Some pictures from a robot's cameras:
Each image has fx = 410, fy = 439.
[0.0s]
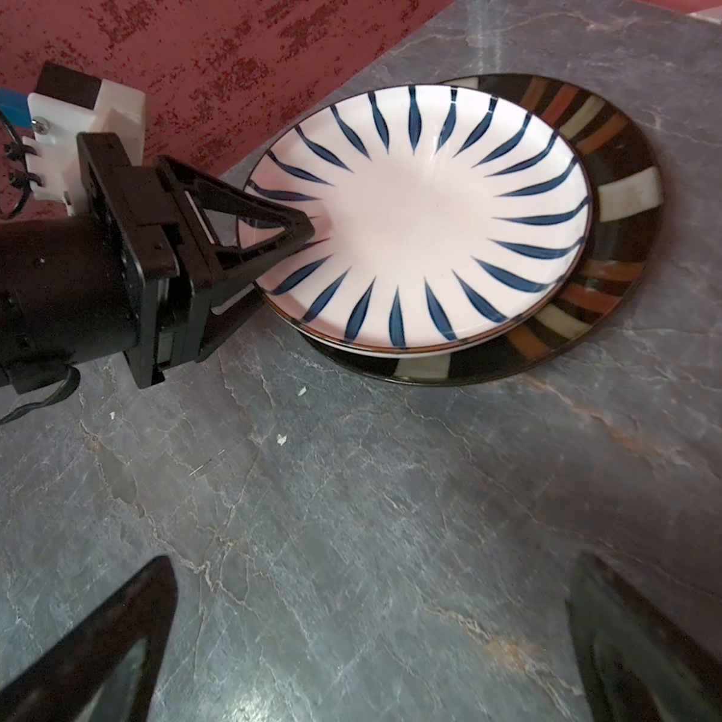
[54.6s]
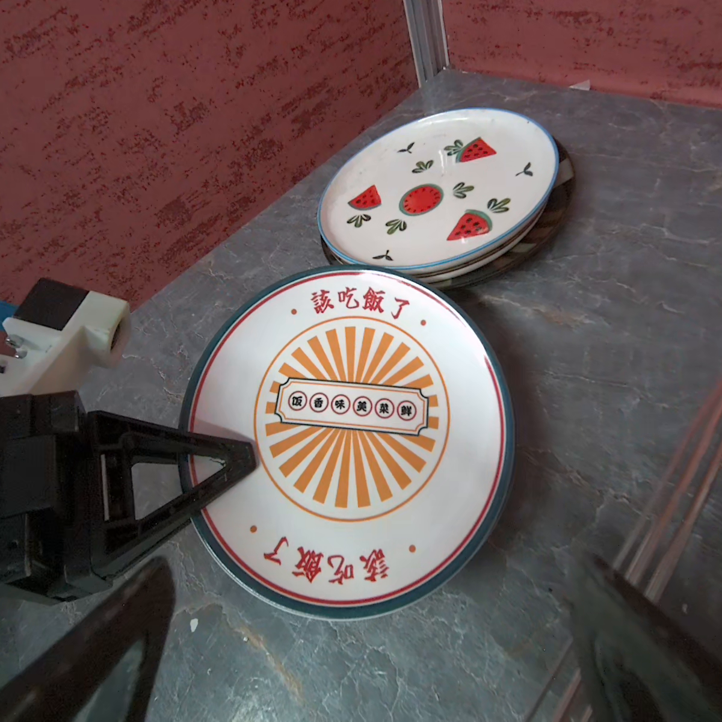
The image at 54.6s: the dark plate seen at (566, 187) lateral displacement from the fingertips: Right 16.4 cm
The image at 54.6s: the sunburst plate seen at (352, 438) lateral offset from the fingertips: Left 0.5 cm
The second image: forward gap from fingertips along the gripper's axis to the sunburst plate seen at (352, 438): 13.4 cm
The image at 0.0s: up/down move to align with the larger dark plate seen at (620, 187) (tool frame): Up 6.3 cm
